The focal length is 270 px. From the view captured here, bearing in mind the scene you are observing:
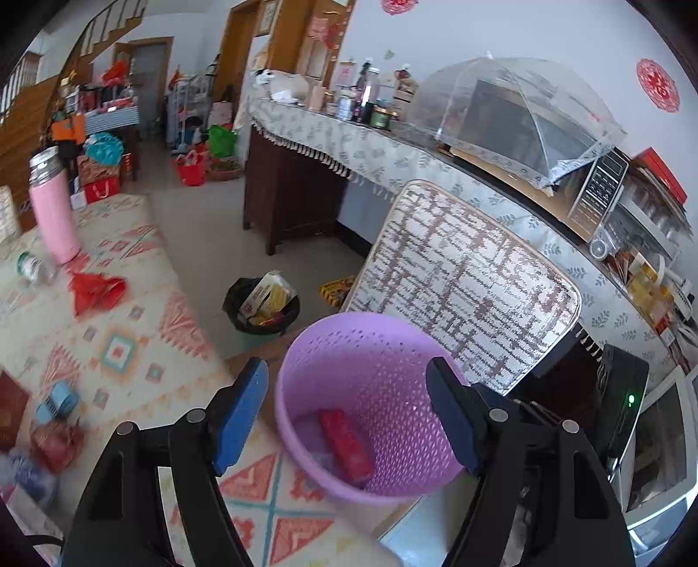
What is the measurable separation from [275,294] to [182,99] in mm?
3462

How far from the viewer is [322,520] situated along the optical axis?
0.505 ft

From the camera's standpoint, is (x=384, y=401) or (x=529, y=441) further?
(x=384, y=401)

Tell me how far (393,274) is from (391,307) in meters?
0.070

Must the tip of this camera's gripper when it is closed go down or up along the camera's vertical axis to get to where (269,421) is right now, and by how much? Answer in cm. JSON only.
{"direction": "down", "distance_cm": 8.4}

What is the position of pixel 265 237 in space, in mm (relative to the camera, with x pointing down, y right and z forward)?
(-318, -502, 1561)

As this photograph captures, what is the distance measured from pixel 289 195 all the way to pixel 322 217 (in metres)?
0.349

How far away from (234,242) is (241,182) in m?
1.038

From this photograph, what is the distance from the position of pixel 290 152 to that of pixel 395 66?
2.592ft

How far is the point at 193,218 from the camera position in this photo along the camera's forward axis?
169.3 cm

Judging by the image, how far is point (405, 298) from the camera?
538 mm

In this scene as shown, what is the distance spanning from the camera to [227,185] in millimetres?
2194

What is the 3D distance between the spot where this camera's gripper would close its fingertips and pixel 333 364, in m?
0.232

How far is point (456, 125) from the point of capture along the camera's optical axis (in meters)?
0.642

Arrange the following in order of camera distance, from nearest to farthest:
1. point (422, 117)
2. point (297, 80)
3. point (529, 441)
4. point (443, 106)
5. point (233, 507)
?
point (529, 441) < point (233, 507) < point (443, 106) < point (422, 117) < point (297, 80)

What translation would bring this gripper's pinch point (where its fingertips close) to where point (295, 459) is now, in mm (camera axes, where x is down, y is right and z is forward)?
(107, -44, 59)

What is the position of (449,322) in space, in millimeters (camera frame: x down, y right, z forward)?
(63, 195, 485)

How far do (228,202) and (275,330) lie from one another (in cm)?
151.7

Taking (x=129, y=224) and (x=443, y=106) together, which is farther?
(x=443, y=106)

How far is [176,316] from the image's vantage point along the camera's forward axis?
25.9cm

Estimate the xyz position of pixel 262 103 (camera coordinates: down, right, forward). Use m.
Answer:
(-0.983, -0.447, 1.108)

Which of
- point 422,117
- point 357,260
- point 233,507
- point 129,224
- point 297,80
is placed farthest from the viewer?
point 357,260

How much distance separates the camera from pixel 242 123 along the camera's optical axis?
4.205ft

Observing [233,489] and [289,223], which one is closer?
[233,489]

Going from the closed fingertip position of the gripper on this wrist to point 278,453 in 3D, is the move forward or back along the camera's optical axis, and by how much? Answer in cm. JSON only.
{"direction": "forward", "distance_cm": 6.0}

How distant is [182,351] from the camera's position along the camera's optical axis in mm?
232

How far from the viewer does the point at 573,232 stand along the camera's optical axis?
0.535 metres
